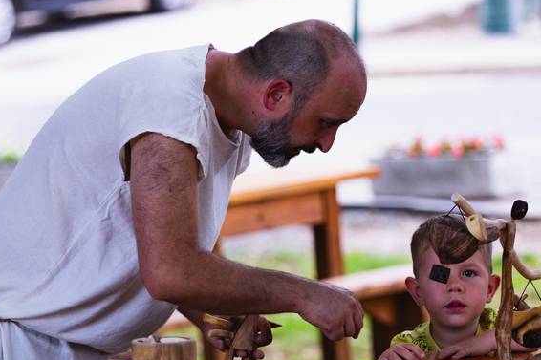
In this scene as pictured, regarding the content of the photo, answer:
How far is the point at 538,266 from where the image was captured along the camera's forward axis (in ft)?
28.9

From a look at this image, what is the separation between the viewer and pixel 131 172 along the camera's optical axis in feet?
9.40

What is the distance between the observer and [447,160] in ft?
33.0

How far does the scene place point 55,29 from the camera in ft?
62.2

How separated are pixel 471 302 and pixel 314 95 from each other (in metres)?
0.66

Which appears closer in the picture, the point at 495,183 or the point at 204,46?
the point at 204,46

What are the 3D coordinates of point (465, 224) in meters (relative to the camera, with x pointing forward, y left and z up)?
(3.10, -0.39, -0.09)

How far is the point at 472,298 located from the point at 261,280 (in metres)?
0.60

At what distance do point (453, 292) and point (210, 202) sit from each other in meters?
0.56

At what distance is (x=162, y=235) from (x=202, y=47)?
427mm

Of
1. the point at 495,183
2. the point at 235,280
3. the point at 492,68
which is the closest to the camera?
the point at 235,280

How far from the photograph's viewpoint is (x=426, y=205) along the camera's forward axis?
10.3m

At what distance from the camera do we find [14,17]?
692 inches

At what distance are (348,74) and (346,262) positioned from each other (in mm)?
6175

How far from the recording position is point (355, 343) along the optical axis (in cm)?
781

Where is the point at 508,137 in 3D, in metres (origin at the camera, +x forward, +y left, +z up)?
(12.20, -1.85, 0.33)

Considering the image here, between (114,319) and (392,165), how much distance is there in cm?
728

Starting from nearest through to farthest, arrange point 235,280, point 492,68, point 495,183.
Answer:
point 235,280 < point 495,183 < point 492,68

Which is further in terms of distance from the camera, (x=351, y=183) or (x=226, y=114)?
(x=351, y=183)

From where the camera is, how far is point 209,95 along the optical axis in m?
2.99

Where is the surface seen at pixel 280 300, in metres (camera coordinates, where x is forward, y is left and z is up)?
(2.89, -0.02, -0.22)

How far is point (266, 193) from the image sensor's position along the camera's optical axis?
6.53 metres

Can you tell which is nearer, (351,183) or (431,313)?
(431,313)
